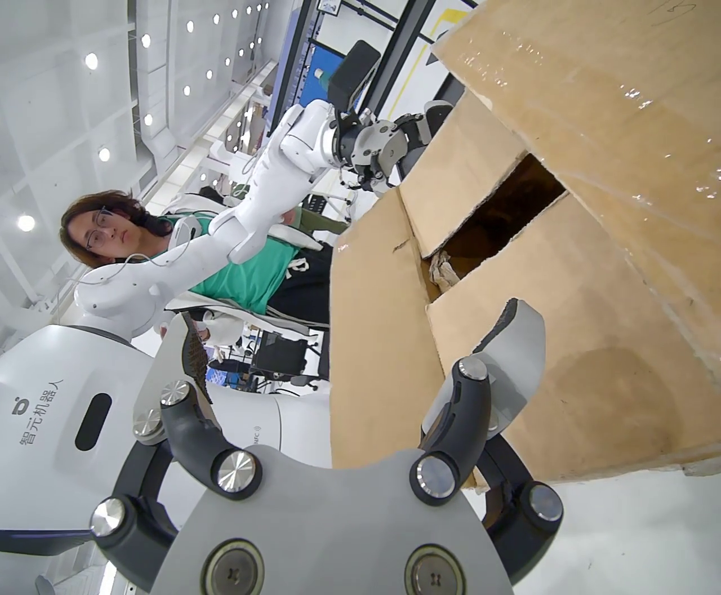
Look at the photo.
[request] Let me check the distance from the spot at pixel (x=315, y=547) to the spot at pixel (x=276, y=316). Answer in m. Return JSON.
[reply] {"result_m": 0.802}
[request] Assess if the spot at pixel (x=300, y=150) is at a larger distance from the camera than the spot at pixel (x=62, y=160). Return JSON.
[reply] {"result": false}
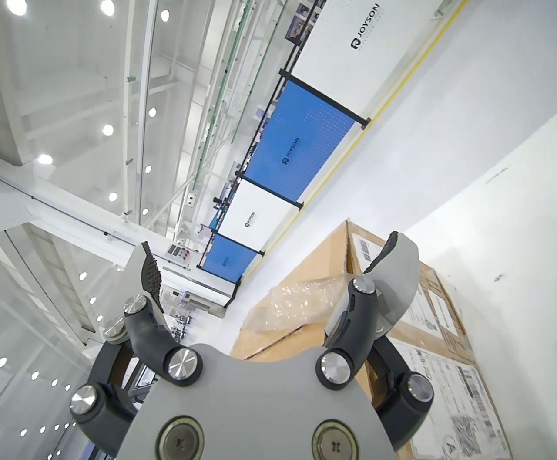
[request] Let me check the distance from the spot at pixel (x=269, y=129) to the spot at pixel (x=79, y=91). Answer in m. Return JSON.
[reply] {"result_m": 2.860}
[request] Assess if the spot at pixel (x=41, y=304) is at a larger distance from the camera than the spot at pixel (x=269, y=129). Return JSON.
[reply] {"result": true}
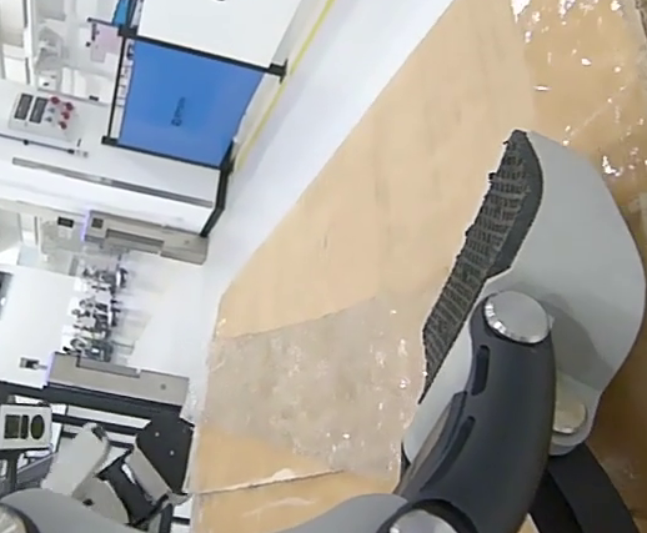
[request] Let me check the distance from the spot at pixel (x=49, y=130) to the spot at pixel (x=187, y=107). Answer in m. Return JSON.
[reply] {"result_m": 0.855}
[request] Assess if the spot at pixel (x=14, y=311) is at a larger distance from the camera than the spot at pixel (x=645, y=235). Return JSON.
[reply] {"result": true}
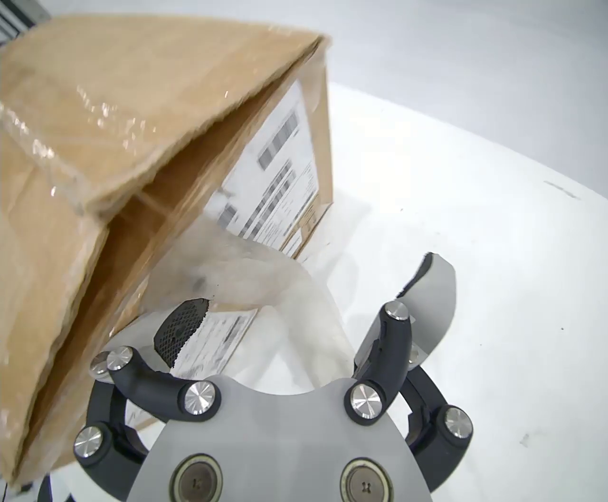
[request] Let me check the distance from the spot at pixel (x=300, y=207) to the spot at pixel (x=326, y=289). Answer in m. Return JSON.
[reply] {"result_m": 0.088}
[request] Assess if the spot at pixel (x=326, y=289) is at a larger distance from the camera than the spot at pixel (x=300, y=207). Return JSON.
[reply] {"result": true}
